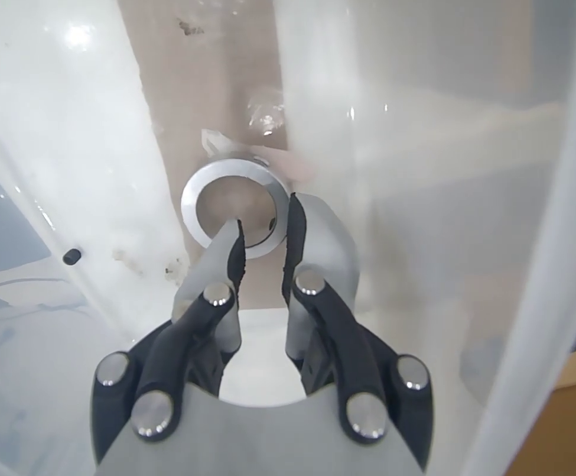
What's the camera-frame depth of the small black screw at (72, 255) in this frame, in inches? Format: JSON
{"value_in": 5.9}
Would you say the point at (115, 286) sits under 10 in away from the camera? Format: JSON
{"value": true}
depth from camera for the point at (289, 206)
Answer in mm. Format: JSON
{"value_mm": 123}
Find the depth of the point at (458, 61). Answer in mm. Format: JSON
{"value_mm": 107}
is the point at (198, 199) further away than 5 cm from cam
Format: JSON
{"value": true}
